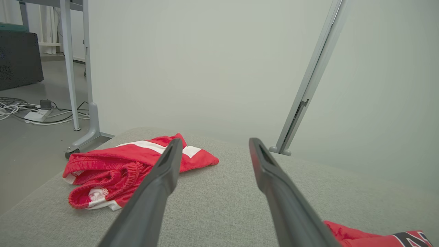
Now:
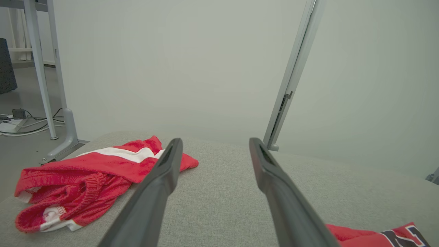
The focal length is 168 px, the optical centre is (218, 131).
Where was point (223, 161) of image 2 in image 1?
[240, 161]
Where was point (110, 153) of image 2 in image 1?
[144, 145]
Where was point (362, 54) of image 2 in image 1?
[381, 65]
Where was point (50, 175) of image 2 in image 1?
[95, 161]
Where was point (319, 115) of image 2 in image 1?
[334, 123]
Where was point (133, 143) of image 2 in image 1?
[161, 138]
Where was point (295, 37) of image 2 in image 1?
[315, 46]
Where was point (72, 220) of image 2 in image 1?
[114, 201]
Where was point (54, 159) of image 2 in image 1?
[77, 149]
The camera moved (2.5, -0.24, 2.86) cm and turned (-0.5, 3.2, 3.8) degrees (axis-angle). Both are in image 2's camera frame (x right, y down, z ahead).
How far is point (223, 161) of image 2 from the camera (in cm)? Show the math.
Match in image 1: (240, 161)
Lens distortion: small
Corrected for the turn = (240, 161) rotated by (0.5, -3.2, -3.8) degrees = (232, 158)
Shift in x = 232 - 223 = 9 px, too small to triangulate
Estimated depth ≈ 38.0 cm
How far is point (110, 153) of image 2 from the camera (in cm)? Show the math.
Match in image 1: (144, 145)
Lens distortion: small
Corrected for the turn = (144, 145) rotated by (0.5, -3.2, -3.8) degrees = (134, 149)
Shift in x = 134 - 110 = 24 px
Pixels from centre = 134 - 218 = -84 px
Depth = (focal length * move right - pixels from centre * move ahead) / shift = (168 * 2.5 - (-84) * 2.86) / 24 = (420 - (-240.24)) / 24 = 660.24 / 24 = 27.5 cm
